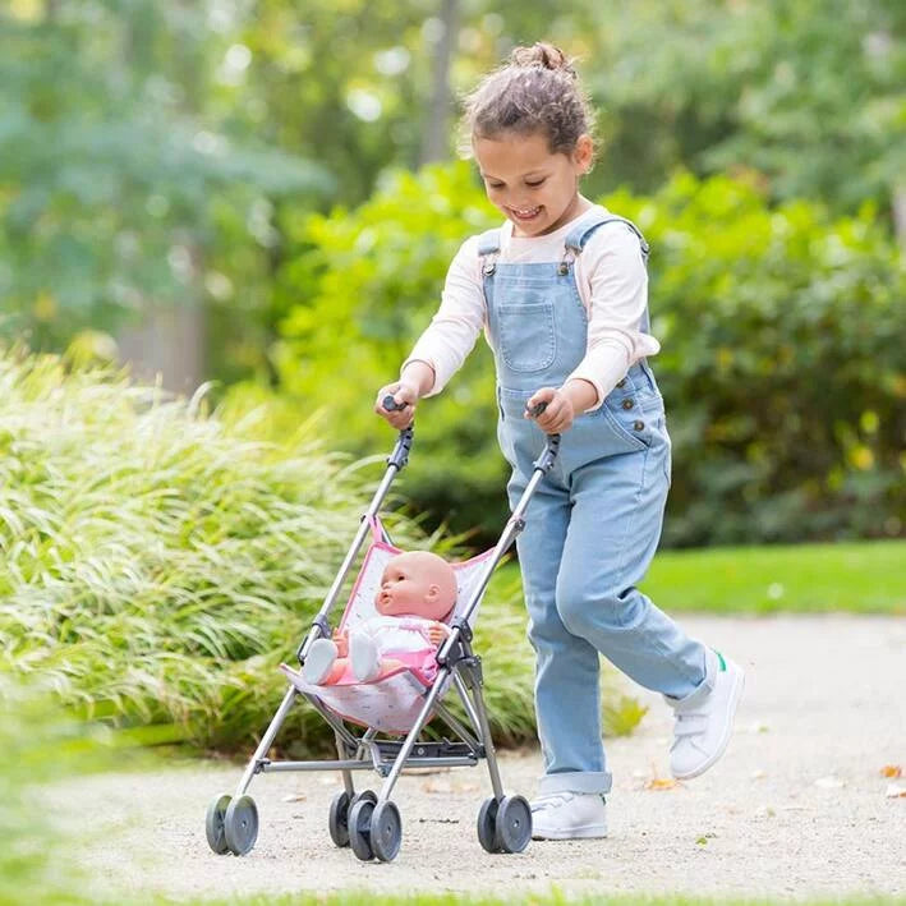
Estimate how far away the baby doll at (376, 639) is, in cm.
795.7
